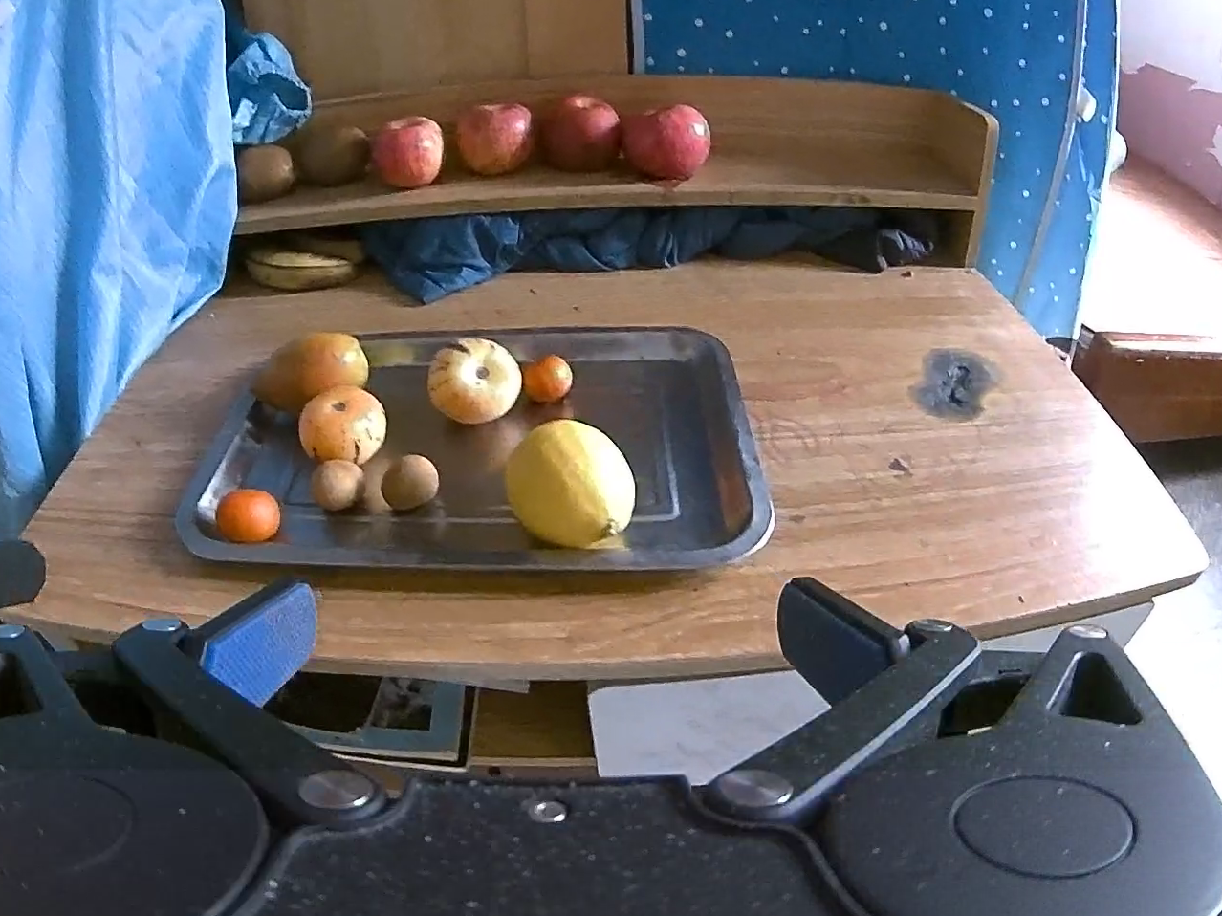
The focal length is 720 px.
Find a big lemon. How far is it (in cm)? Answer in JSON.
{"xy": [569, 484], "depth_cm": 31.1}
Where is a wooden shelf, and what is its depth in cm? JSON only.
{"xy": [825, 173], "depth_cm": 54.8}
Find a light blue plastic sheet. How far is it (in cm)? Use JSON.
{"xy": [12, 134], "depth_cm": 34.5}
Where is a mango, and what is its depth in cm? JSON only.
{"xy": [310, 369], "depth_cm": 39.9}
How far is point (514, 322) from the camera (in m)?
0.511
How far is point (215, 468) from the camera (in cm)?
37.2
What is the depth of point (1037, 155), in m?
0.535
